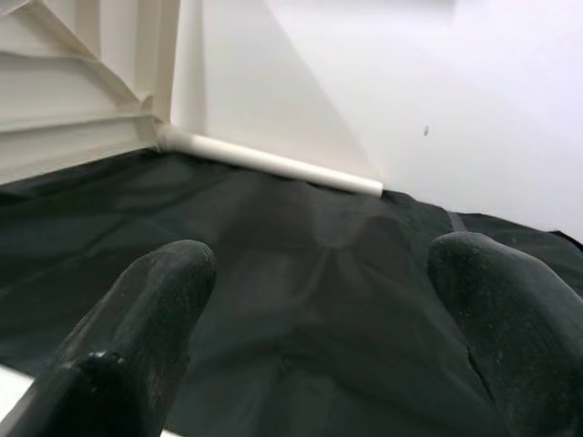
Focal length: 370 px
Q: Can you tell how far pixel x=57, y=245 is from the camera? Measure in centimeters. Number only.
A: 25.6
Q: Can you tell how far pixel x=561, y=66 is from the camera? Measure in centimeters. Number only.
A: 47.1
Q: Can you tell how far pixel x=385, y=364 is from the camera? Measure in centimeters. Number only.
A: 19.0
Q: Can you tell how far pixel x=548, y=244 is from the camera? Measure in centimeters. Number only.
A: 45.5
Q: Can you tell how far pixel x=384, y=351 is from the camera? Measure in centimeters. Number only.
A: 20.0
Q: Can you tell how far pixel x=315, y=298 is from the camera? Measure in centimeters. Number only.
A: 23.9
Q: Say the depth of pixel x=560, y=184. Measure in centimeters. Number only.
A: 50.4
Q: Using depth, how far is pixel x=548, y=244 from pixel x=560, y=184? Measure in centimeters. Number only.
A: 10.5
